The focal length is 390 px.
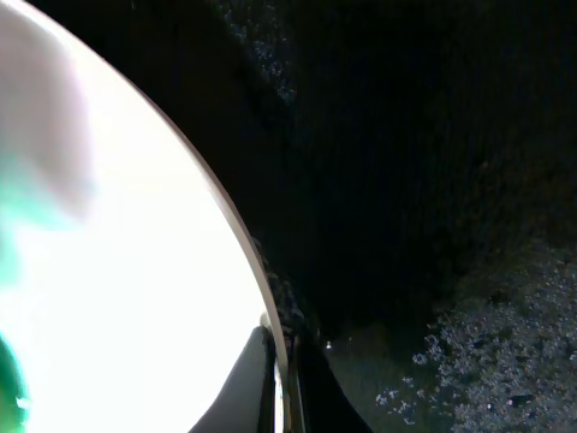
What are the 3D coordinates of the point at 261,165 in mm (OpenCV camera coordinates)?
(-6, -11, 84)

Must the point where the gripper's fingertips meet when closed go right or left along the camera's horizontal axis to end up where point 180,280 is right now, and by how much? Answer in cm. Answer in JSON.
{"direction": "left", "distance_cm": 2.3}

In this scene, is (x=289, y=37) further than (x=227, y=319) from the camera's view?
No

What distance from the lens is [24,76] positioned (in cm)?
8.4

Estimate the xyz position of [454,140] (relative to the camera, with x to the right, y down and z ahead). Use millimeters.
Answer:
(32, -15, 76)

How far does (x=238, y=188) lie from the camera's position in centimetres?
8.6

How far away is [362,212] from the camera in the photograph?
8.4 centimetres

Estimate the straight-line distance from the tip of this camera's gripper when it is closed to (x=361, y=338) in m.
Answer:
0.022

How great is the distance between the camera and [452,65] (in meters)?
0.072

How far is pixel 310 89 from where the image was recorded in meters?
0.077

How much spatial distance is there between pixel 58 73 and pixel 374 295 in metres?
0.086

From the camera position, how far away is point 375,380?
0.100 meters

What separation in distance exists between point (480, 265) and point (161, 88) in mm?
78

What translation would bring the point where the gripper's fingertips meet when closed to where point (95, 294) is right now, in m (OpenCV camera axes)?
(-0.047, -0.014, 0.006)

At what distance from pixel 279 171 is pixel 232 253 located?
22 millimetres

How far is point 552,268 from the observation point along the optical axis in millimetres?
82

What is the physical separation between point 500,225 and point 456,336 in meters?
0.028

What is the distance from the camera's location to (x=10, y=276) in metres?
0.104

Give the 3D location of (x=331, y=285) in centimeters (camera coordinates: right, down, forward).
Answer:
(1.0, 1.6, 9.2)

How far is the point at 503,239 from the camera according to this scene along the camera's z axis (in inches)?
3.21

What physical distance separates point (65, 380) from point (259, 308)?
7.0 cm
